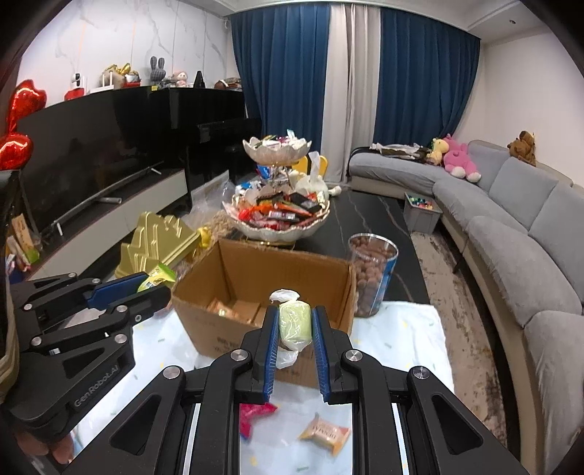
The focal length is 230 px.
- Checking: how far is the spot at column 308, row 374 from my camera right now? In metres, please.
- 0.270 m
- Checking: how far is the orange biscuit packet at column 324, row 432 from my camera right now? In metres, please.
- 0.223 m
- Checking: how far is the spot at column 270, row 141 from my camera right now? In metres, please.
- 0.574 m
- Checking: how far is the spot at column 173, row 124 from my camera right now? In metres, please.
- 1.417 m
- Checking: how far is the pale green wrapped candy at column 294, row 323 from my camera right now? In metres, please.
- 0.113 m
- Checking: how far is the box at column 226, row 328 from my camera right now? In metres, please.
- 0.251 m
